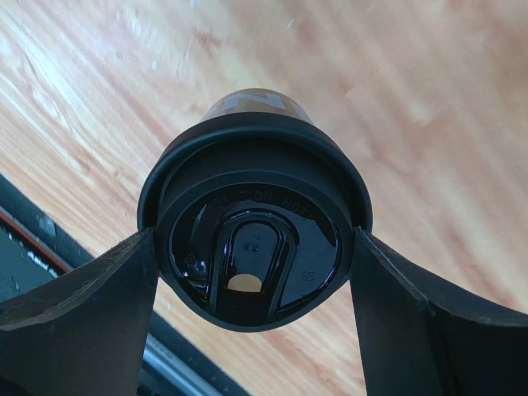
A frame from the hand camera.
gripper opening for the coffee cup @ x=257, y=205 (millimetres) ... 78
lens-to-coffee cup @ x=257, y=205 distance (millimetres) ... 135
